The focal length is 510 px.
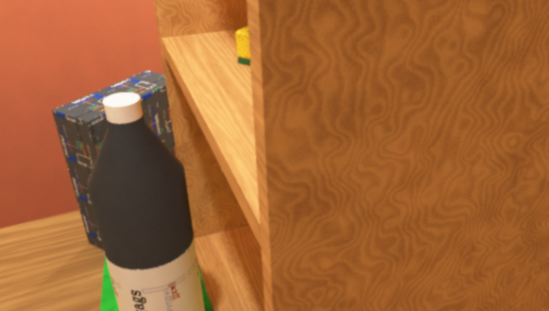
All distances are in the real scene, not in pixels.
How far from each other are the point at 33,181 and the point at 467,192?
1001mm

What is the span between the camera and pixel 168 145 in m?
0.77

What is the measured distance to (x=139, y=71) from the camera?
3.533 feet

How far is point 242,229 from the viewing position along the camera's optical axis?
765mm

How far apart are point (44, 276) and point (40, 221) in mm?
135

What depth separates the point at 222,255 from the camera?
0.72 meters

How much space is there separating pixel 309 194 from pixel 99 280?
0.53 metres

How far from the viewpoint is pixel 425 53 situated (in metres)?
0.25

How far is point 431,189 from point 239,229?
0.49 meters

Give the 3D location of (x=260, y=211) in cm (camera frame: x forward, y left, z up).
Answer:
(28.7, 0.8, -3.1)

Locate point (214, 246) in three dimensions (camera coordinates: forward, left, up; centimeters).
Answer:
(73.4, 8.3, -12.8)

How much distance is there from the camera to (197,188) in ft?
2.34

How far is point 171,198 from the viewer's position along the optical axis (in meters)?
0.48

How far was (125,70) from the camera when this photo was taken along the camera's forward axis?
3.496 ft

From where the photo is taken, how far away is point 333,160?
0.27 metres

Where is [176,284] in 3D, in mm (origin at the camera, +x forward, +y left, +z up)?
(521, 97, -128)
